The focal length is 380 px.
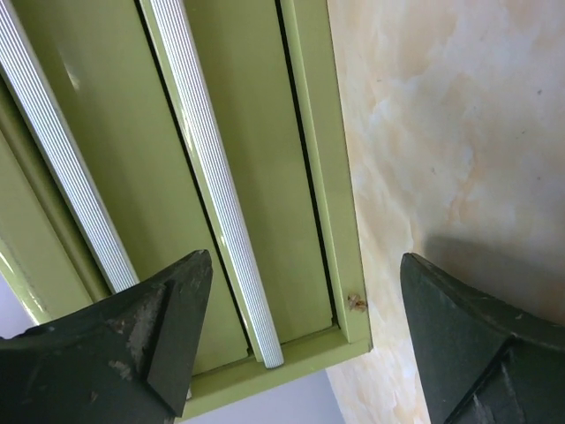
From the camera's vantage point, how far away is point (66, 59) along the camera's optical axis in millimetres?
167

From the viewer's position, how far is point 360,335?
25.8 cm

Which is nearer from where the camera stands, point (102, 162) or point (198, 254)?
point (198, 254)

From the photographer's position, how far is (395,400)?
0.818 ft

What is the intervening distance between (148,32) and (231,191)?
8.0 centimetres

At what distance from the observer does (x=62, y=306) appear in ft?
0.64

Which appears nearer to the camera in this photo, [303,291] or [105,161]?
[105,161]

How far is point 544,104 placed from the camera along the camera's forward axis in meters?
0.08

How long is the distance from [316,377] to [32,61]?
57.3cm

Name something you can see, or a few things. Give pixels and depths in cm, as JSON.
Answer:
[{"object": "green drawer cabinet", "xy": [262, 132], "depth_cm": 20.1}]

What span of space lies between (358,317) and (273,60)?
16.7 centimetres

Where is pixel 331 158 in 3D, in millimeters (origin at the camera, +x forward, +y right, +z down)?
(203, 26, -28)

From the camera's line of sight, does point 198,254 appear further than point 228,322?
No

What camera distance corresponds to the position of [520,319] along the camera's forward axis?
3.12 inches

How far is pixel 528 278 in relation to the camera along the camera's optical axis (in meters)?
0.10

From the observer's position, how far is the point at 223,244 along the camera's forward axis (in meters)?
0.21

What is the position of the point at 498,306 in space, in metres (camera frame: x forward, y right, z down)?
(0.087, 0.051, 0.023)

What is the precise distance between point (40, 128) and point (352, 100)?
0.450ft
